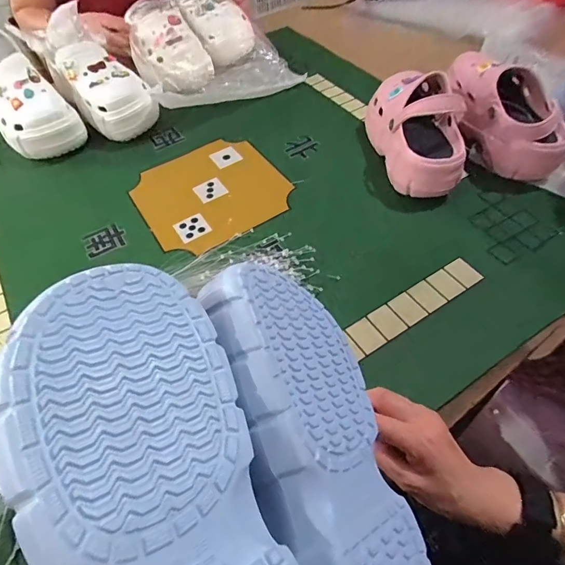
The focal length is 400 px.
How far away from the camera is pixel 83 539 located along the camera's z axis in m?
0.16

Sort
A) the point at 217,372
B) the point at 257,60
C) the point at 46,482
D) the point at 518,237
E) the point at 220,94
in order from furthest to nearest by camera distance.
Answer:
the point at 257,60, the point at 220,94, the point at 518,237, the point at 217,372, the point at 46,482

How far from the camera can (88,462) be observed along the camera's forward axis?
0.17 metres

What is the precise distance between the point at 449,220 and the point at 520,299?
192 millimetres

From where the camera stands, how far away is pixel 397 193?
0.58 metres

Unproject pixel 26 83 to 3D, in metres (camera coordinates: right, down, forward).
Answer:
(-0.416, -0.324, 0.654)

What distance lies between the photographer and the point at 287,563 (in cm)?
18.6

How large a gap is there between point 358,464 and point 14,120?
0.73 m

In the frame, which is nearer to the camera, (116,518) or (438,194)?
(116,518)

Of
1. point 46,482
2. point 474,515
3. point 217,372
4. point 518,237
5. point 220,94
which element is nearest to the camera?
point 46,482

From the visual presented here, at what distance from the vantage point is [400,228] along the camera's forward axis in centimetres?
55.6

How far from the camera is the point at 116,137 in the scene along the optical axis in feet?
2.25

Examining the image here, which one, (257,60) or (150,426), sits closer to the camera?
(150,426)

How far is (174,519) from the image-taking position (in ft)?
0.58

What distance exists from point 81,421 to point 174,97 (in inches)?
25.22

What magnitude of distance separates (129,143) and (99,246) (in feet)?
0.73

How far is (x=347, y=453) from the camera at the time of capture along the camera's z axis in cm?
25.4

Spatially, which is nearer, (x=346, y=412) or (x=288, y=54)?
(x=346, y=412)

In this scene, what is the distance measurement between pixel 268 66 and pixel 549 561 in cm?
84.3

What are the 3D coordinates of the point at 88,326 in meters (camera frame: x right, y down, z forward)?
(-0.098, 0.022, 0.204)

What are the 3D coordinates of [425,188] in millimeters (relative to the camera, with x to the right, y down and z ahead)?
(194, -127, 539)

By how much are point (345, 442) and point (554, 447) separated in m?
1.05

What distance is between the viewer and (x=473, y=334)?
75.7 cm
